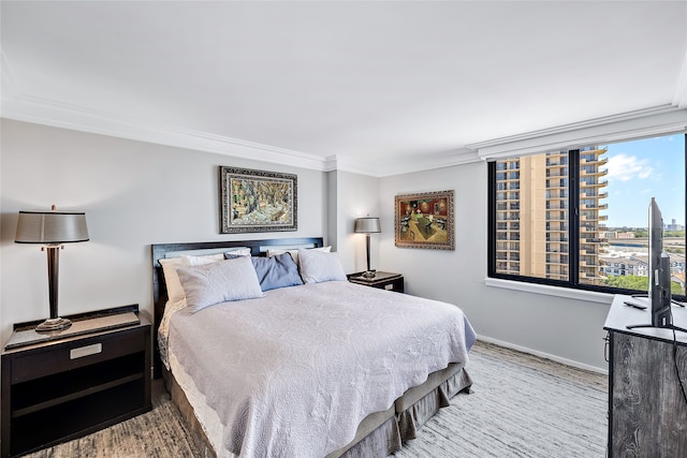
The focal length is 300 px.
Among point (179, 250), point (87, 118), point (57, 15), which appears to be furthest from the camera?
point (179, 250)

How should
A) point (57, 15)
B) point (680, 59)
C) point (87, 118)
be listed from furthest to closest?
point (87, 118)
point (680, 59)
point (57, 15)

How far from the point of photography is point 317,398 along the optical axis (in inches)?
58.3

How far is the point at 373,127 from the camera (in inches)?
118

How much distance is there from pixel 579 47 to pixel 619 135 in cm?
165

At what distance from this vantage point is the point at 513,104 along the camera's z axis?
96.1 inches

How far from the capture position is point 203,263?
2912mm

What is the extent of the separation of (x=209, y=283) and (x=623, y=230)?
3871 mm

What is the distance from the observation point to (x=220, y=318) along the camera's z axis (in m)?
2.19

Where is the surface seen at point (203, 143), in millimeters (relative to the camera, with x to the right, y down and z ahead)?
(-1493, -915, 3217)

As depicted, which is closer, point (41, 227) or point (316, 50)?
point (316, 50)

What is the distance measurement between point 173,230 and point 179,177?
543 millimetres

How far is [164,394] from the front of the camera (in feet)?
8.66

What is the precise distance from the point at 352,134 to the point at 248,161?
1.31 m

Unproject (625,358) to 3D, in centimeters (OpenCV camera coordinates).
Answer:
(153, 70, 164)

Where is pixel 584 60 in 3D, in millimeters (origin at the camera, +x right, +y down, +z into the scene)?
(1432, -1001, 1793)

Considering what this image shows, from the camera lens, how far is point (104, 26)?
1.47 meters

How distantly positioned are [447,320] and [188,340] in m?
1.88

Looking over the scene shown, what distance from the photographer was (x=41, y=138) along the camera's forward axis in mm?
2389

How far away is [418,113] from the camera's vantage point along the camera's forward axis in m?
2.62

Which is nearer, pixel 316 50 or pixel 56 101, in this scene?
pixel 316 50

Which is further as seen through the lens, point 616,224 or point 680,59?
point 616,224

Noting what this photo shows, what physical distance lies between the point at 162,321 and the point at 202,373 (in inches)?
50.0
